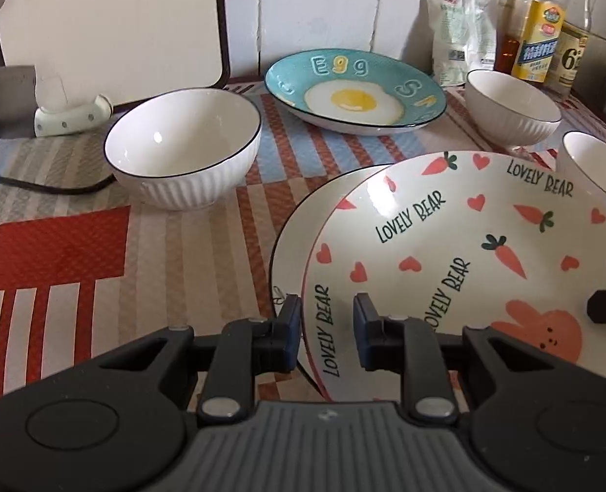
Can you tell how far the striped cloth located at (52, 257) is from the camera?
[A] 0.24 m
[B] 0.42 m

[A] 0.24 m

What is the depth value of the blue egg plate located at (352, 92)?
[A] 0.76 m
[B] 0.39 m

[B] 0.39 m

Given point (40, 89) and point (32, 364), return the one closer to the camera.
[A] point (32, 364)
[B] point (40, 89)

[A] point (32, 364)

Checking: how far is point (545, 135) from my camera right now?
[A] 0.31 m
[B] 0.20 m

[A] 0.31 m

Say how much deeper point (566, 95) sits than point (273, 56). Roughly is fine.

0.06 m

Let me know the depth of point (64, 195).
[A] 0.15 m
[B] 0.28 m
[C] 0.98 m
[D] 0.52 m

[B] 0.28 m

